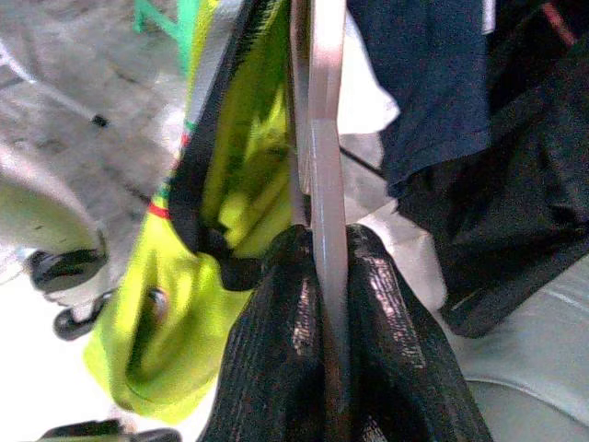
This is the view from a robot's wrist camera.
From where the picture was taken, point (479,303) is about 44 cm away.
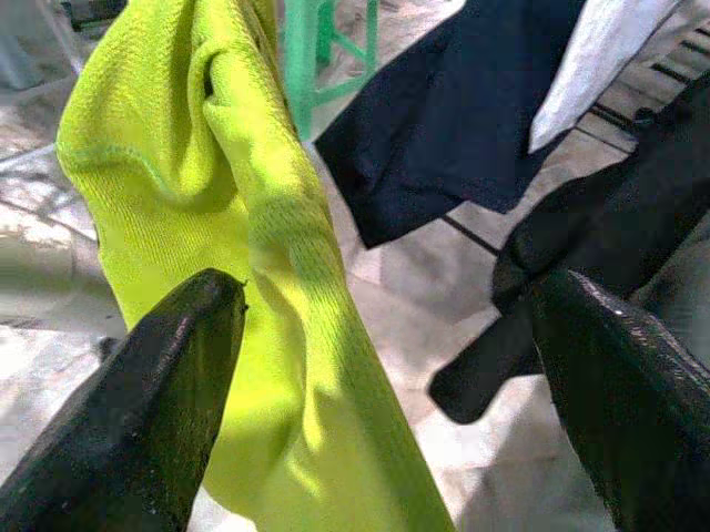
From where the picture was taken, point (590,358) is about 8 cm away.
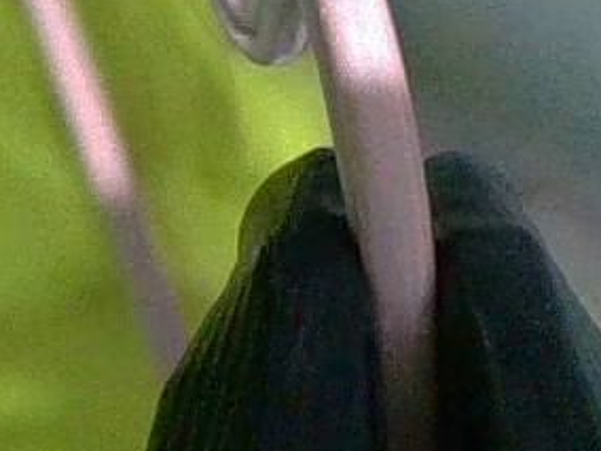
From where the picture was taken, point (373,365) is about 6 cm away.
